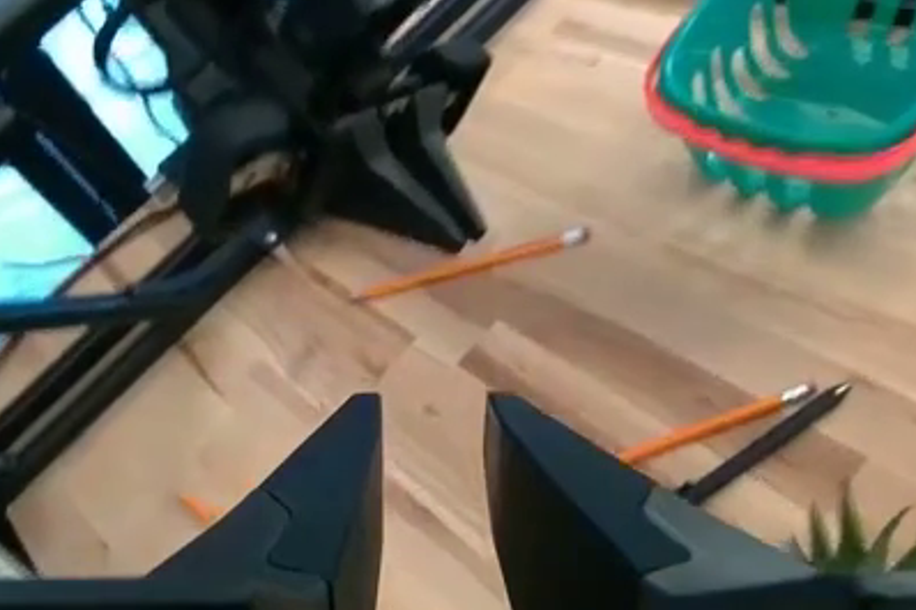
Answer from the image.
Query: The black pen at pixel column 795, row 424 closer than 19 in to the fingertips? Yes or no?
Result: yes
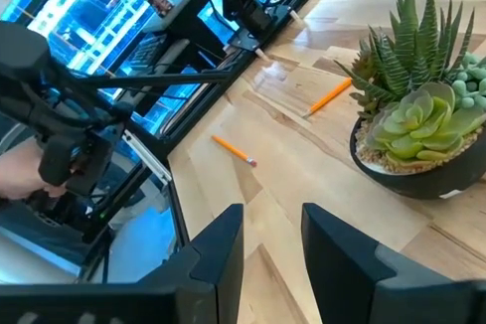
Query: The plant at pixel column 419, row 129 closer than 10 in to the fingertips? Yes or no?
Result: yes
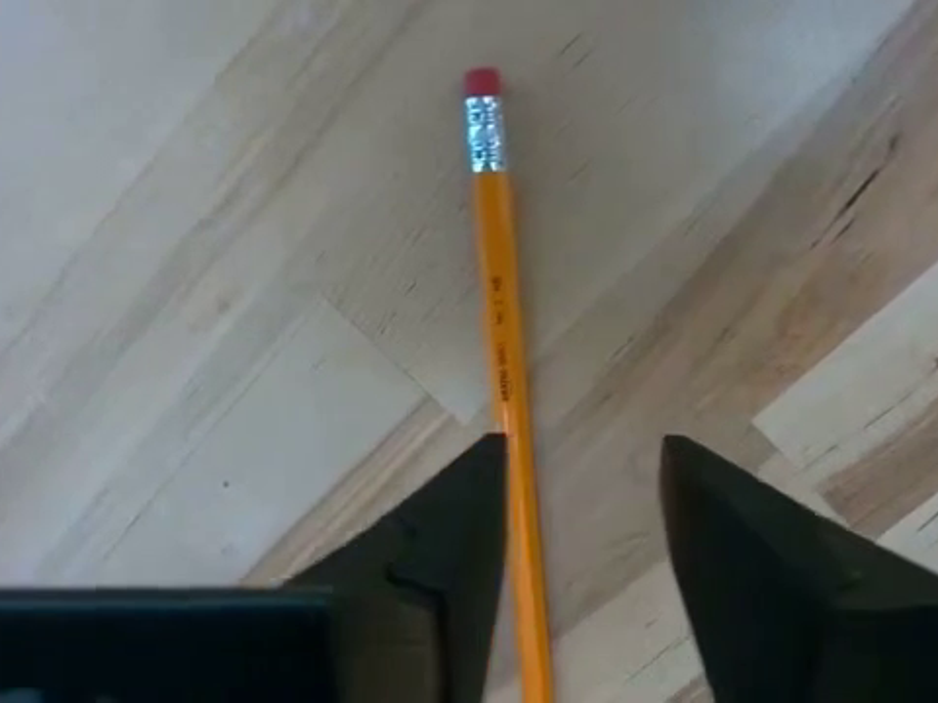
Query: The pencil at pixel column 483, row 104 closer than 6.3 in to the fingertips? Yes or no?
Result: yes
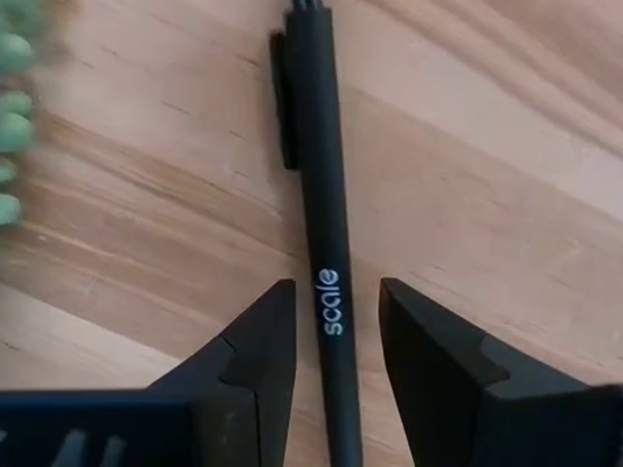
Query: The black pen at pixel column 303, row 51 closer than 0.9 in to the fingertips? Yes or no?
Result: no
